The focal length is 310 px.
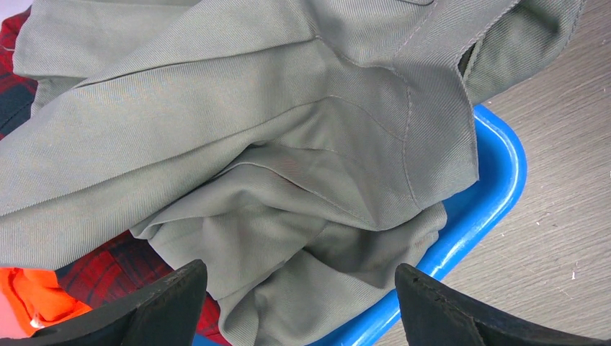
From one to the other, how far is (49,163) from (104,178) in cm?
3.6

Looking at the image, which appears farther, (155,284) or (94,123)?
(94,123)

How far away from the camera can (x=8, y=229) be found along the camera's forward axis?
8.49 inches

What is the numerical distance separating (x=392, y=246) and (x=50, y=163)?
25.1cm

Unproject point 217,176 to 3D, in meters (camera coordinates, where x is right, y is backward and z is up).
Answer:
(-0.073, -0.260, -0.001)

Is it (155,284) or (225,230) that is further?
(225,230)

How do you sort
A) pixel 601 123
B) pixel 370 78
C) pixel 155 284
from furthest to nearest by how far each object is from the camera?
pixel 601 123
pixel 370 78
pixel 155 284

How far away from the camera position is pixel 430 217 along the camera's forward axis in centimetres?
23.4

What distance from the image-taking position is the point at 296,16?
21.5 cm

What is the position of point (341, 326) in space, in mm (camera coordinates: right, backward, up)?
(28, -240, -117)

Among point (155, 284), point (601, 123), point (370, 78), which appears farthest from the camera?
point (601, 123)

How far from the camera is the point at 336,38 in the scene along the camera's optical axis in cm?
20.7

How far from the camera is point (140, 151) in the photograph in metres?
0.218

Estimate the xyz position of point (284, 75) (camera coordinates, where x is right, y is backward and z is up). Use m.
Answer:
(-0.016, -0.239, 0.077)

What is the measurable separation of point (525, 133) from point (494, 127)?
6.48 inches

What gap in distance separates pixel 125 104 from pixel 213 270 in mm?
134

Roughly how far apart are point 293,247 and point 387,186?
101 mm

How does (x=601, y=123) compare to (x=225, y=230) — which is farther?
(x=601, y=123)

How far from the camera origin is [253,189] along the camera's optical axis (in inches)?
9.38

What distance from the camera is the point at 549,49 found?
6.55 inches

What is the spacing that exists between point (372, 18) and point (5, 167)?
0.835 feet

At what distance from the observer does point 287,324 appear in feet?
0.823

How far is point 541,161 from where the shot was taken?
1.133 ft
